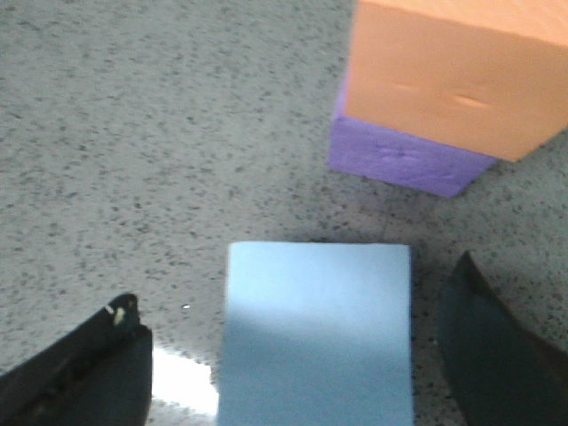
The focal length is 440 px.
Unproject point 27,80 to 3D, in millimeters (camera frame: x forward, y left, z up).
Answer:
(238, 137, 66)

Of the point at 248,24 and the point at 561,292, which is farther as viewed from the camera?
the point at 248,24

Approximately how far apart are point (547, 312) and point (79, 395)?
7.38 inches

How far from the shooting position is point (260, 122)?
0.729 ft

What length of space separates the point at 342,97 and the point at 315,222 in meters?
0.072

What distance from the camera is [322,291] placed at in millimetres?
141

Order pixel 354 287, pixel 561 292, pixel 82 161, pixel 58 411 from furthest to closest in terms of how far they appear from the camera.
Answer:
1. pixel 82 161
2. pixel 561 292
3. pixel 354 287
4. pixel 58 411

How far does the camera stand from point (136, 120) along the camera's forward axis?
0.747 ft

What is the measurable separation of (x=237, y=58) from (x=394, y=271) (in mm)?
147

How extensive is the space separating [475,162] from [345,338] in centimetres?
7.8

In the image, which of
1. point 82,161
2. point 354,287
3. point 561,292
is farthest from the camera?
point 82,161

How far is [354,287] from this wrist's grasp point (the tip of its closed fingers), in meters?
0.031

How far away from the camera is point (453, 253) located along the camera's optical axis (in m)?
0.200

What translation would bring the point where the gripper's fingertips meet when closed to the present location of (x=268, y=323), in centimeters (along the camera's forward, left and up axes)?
(2.3, 0.7, -0.7)

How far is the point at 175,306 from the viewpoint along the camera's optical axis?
0.203m

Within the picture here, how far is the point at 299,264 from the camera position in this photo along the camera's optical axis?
0.143m

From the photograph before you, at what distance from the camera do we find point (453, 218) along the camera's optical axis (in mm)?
203

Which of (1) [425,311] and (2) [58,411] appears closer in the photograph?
(2) [58,411]

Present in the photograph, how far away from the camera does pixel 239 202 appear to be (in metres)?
0.213

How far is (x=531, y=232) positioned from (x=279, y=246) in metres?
0.126

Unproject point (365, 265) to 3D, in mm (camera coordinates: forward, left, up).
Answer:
(141, -27, -20)

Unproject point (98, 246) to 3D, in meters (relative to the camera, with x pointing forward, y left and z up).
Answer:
(0.212, 0.088, -0.021)

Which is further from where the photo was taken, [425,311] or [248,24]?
[248,24]

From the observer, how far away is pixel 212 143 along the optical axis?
221mm

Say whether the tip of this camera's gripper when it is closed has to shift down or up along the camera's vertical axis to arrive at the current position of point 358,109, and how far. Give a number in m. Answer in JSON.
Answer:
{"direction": "up", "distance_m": 0.063}

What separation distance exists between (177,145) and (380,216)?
0.106 meters

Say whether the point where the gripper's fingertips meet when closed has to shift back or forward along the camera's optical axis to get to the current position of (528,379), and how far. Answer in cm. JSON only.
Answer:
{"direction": "back", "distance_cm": 4.1}
